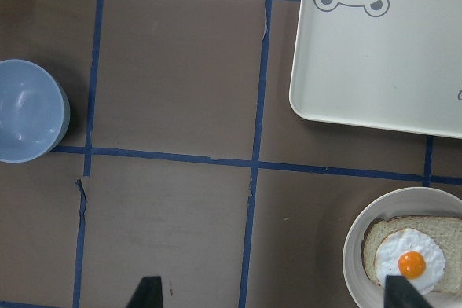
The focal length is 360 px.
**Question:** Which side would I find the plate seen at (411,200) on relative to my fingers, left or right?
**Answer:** right

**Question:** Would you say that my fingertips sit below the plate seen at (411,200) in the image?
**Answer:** yes

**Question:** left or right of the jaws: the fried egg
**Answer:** right

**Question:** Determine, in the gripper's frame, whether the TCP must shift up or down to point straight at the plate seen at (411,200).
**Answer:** down

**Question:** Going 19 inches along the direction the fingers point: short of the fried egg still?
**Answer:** no

